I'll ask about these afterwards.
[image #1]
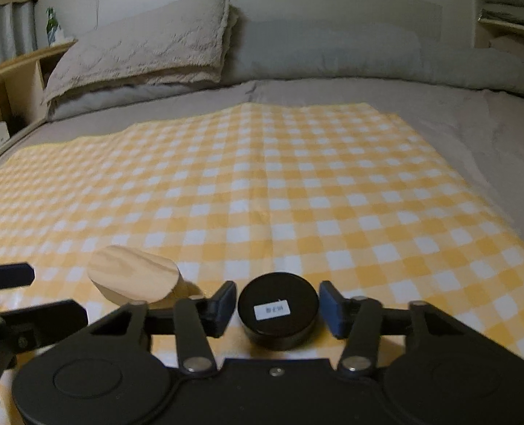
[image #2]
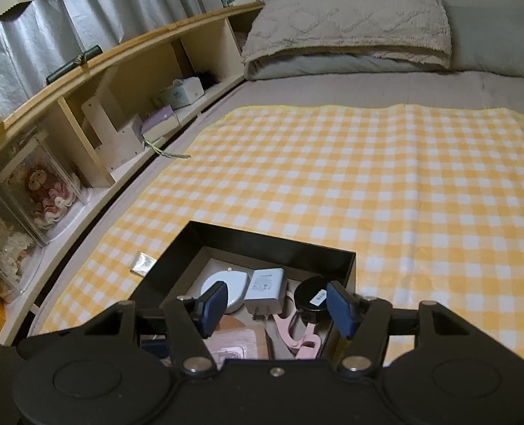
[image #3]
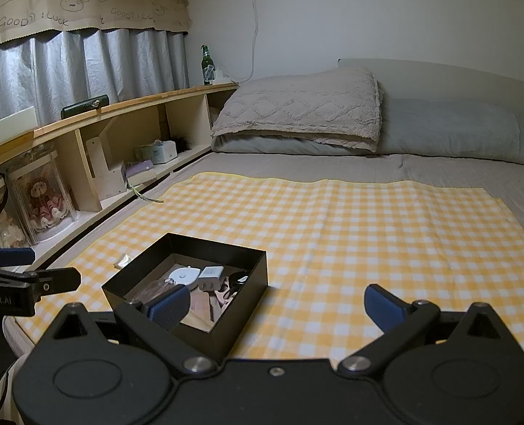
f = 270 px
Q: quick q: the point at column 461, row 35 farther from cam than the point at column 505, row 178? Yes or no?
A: yes
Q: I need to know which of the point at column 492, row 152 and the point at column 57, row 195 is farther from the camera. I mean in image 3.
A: the point at column 492, row 152
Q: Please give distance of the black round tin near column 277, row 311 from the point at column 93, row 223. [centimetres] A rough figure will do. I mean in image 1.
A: 24 centimeters
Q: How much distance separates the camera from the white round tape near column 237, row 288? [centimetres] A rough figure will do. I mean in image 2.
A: 29 centimeters
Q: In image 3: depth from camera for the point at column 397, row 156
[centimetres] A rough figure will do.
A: 95 centimeters
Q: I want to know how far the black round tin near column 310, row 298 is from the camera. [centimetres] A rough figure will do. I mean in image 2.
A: 24 centimeters
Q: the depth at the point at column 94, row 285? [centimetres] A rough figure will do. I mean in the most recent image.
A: 43 centimeters
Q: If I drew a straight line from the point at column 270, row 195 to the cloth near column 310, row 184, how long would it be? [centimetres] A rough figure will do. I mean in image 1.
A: 5 centimeters
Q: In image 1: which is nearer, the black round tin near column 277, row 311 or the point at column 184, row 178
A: the black round tin near column 277, row 311
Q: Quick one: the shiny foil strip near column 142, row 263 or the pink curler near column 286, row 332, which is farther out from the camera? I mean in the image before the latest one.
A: the shiny foil strip
